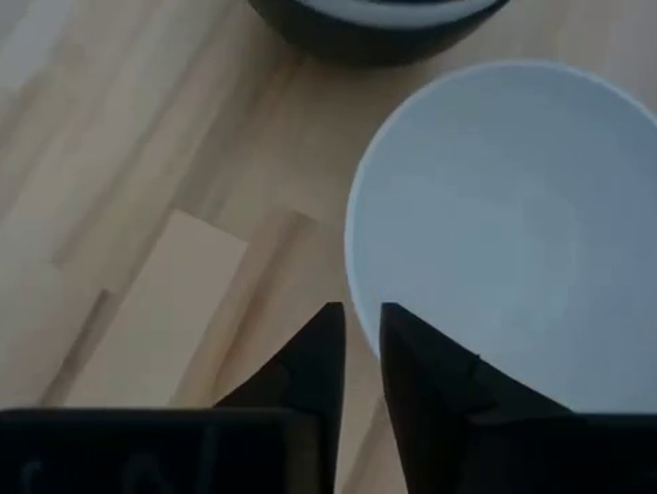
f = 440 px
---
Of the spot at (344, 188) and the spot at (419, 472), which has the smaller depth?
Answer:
the spot at (419, 472)
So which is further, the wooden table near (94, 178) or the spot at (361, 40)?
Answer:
the wooden table near (94, 178)
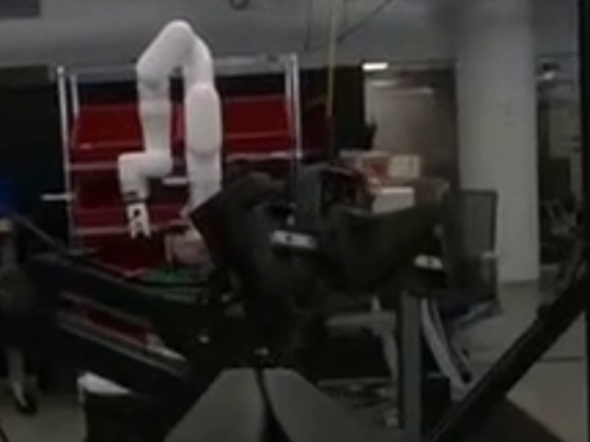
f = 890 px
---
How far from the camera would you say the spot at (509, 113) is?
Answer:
216.0 inches
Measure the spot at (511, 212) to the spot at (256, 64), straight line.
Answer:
70.9 inches
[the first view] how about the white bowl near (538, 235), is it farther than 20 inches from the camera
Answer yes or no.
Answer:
no
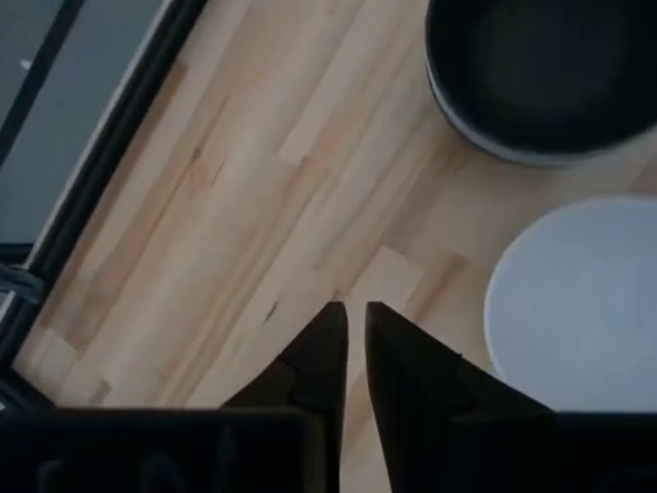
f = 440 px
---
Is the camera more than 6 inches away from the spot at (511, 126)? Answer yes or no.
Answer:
yes
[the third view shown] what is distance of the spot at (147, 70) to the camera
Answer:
15.8 inches
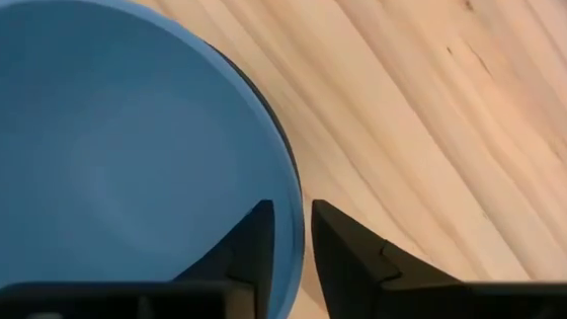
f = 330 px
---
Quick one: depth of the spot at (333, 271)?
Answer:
3.2 inches
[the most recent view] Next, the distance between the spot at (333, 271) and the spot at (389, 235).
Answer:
7.0 inches
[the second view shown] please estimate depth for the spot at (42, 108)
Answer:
191.2 inches
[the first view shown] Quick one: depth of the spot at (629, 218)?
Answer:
7.9 inches
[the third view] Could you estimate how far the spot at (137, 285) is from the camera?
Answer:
16.1 inches
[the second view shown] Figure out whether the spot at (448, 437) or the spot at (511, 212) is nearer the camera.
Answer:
the spot at (448, 437)
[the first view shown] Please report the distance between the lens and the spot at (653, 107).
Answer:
10.9 inches
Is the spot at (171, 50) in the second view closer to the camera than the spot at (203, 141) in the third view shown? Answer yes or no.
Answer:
no
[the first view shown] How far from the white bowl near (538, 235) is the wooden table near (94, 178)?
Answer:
9.0 inches
